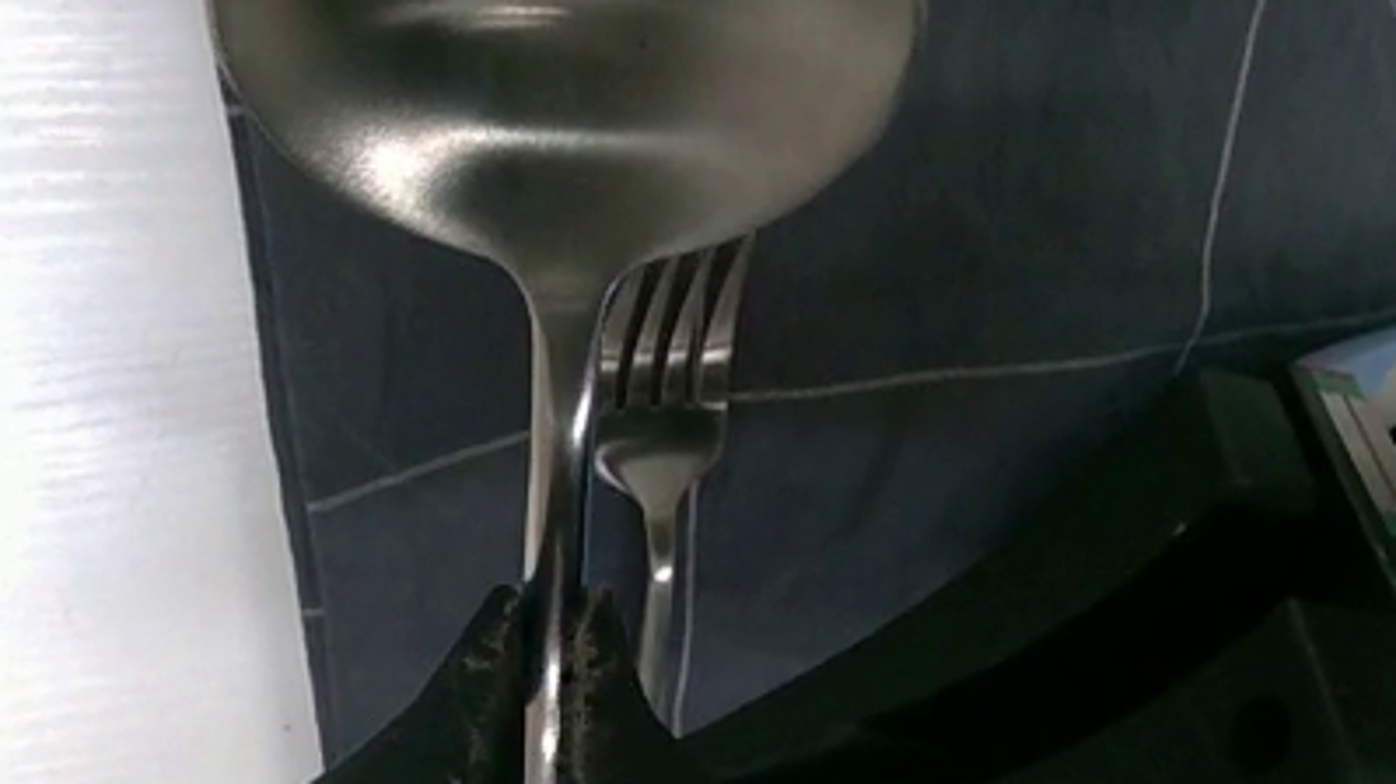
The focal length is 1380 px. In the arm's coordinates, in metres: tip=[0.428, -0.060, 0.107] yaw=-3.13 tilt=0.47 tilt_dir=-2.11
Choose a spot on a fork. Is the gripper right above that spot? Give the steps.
Fork: pixel (666, 330)
Where the gripper would land: (435, 324)
Offset right in the image ≈ 0.039 m
Offset up in the image ≈ -0.005 m
Image right, in the arm's axes = (cos(yaw), sin(yaw)) = (cos(-3.13), sin(-3.13)) = (-1.000, -0.012)
Image up, in the arm's axes = (-sin(yaw), cos(yaw)) = (0.012, -1.000)
Move = offset right × image right + offset up × image up = 0.039 × (-1.000, -0.012) + (-0.005) × (0.012, -1.000) = (-0.039, 0.005) m
Goal = tip + move = (0.428, -0.060) + (-0.039, 0.005) = (0.389, -0.055) m
Distance to move = √((-0.039)² + 0.005²) = 0.039 m
Lined up (within 0.02 m)? 0.039 ≥ 0.02, so no
